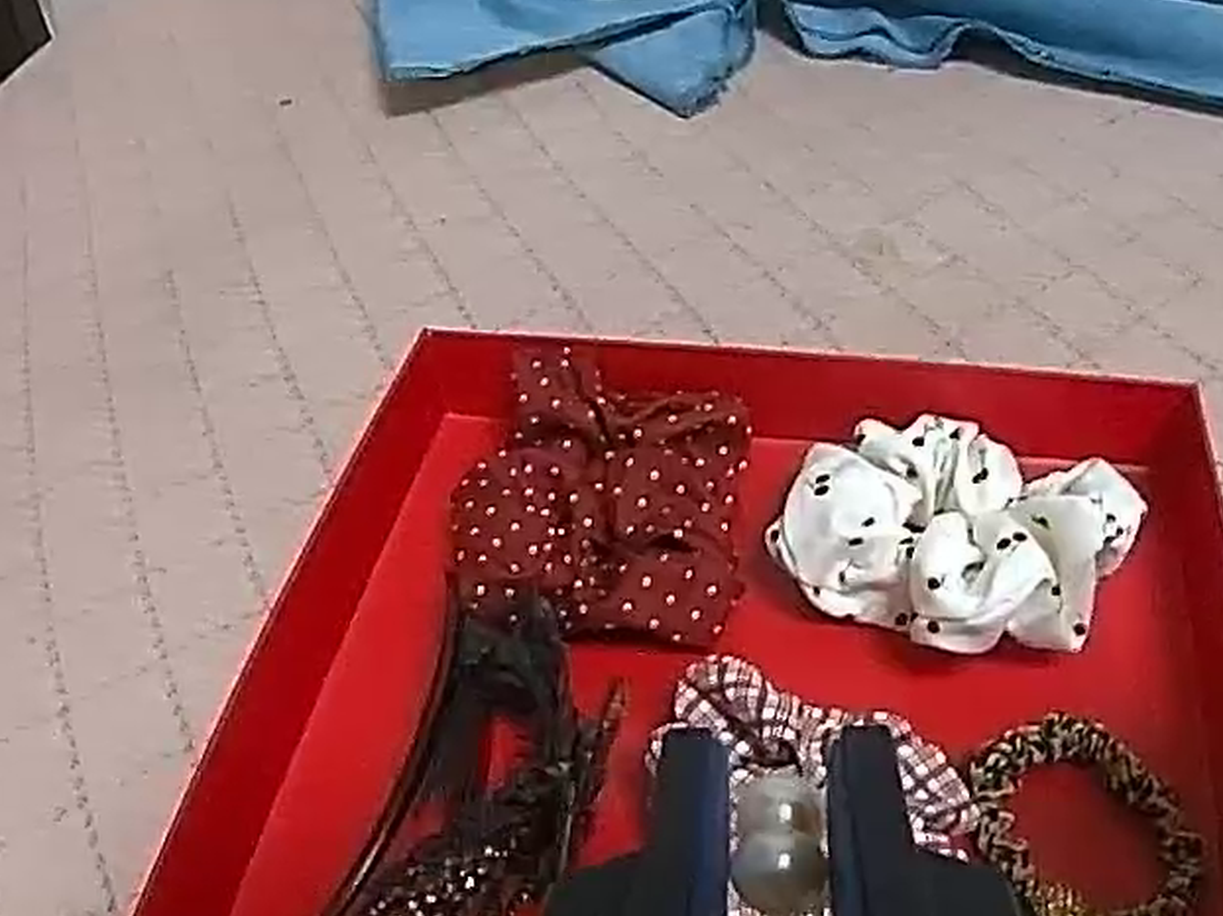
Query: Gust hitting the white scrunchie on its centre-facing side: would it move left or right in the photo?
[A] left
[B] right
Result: [B]
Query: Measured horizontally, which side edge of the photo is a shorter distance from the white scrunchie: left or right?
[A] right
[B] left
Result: [A]
